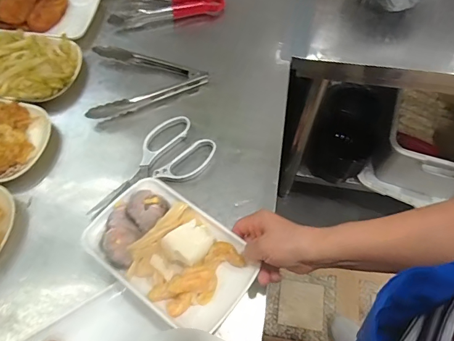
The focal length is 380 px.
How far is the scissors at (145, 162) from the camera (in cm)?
58.4
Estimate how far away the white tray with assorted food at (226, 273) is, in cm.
47.5
